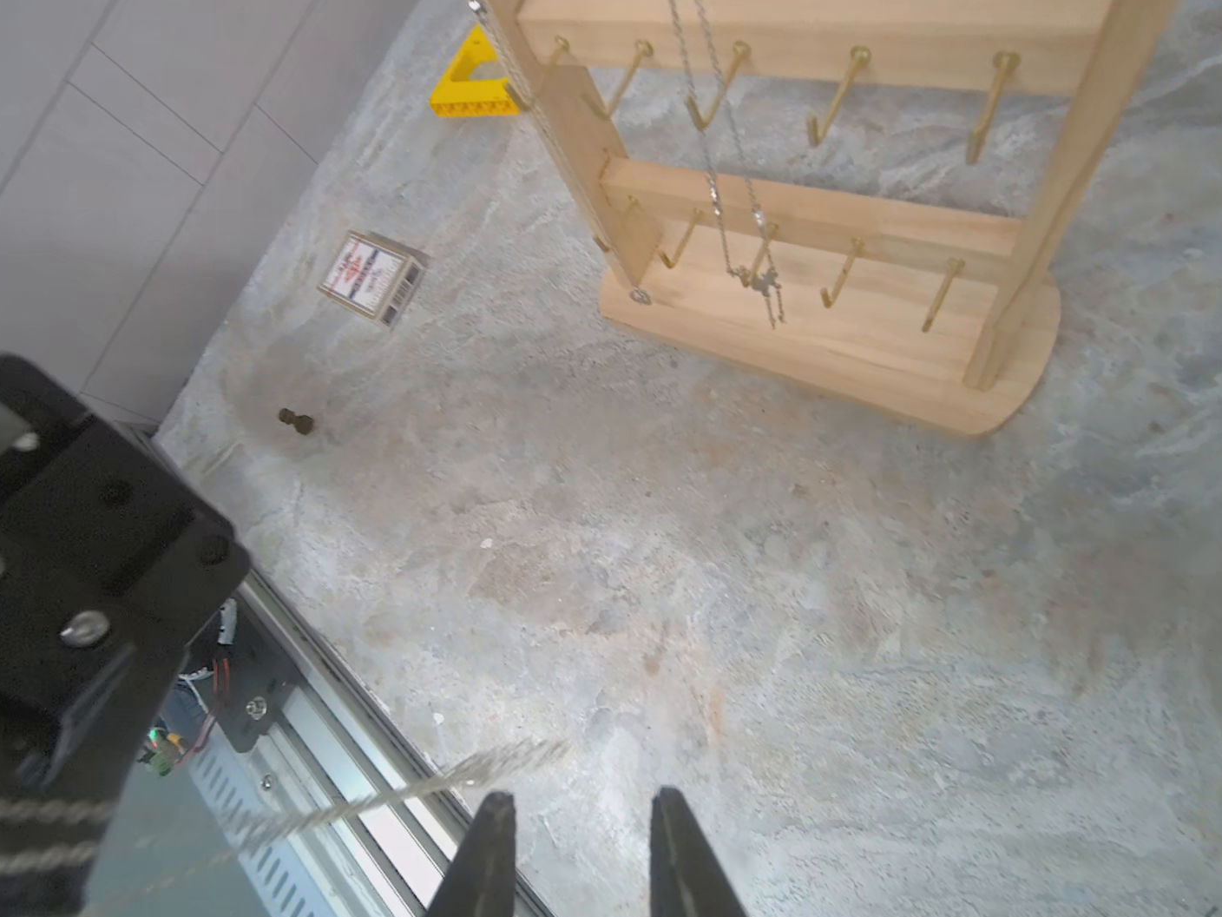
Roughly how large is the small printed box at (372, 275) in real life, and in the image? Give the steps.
Actual size ~ 6.3 cm
Edges: (354, 310), (390, 242)
Apparent size = sqrt((390 - 354)**2 + (310 - 242)**2) = 77 px
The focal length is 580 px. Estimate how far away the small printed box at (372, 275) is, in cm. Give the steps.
Distance from the camera = focal length * actual size / apparent size = 580 * 6.3 / 77 = 47.5 cm
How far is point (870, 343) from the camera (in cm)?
32.3
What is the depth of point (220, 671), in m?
0.464
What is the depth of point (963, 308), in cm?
30.6
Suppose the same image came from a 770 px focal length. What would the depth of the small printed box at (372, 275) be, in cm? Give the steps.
Distance from the camera = focal length * actual size / apparent size = 770 * 6.3 / 77 = 63.0 cm
